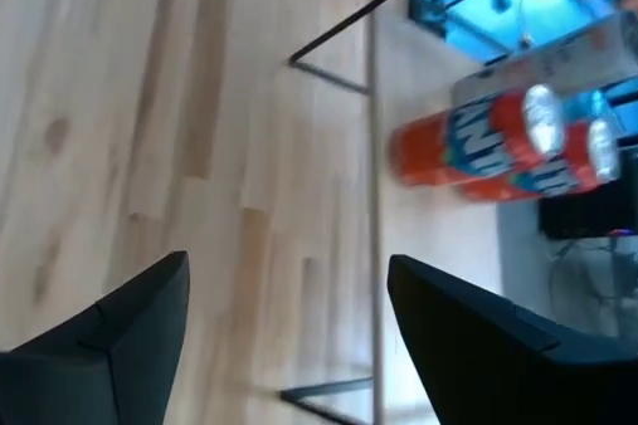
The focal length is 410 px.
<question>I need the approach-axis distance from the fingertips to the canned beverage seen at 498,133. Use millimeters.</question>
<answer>195 mm</answer>
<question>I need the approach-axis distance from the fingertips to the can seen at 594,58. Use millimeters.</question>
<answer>270 mm</answer>
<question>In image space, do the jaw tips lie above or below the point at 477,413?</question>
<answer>above</answer>
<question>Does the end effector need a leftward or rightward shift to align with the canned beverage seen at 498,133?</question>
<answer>right</answer>
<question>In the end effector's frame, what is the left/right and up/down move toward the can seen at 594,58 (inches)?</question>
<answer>11 in right / 2 in up</answer>
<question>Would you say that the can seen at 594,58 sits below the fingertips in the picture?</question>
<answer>no</answer>
